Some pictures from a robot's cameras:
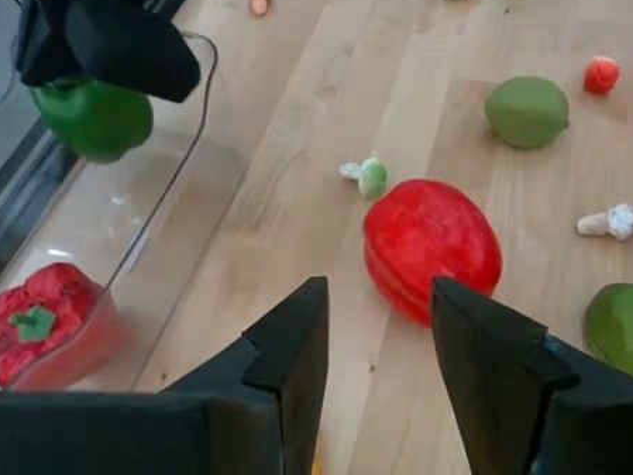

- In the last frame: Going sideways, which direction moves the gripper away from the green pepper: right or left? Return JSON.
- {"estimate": "right"}
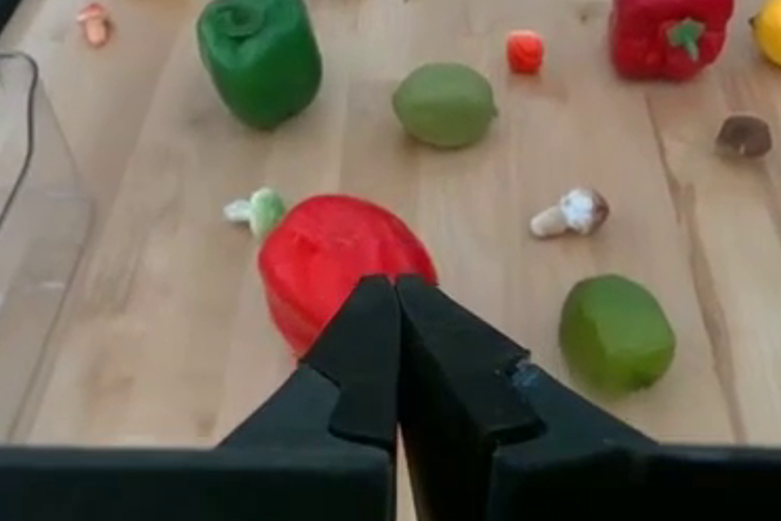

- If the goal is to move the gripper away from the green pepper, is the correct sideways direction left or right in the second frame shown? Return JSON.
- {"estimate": "right"}
